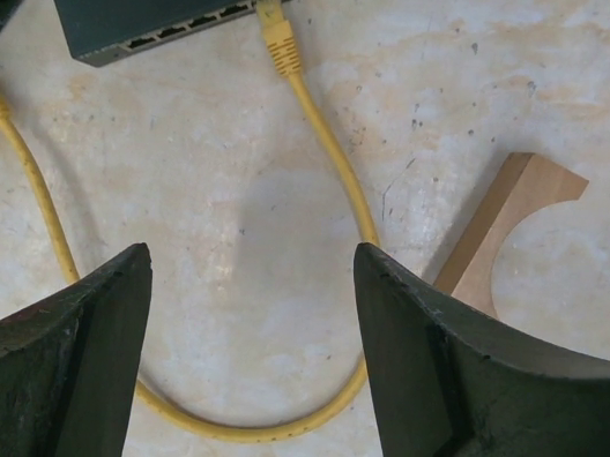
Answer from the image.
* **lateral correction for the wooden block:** right
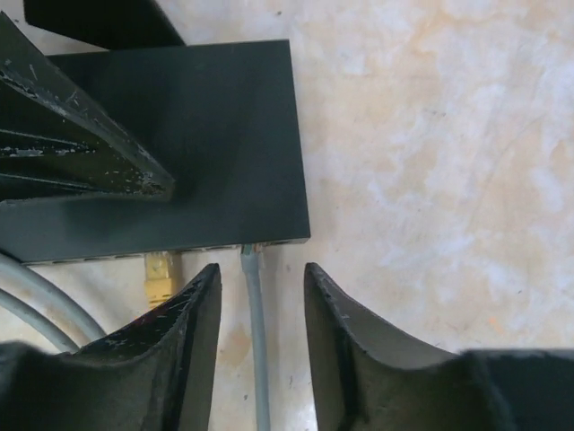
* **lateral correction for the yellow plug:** left
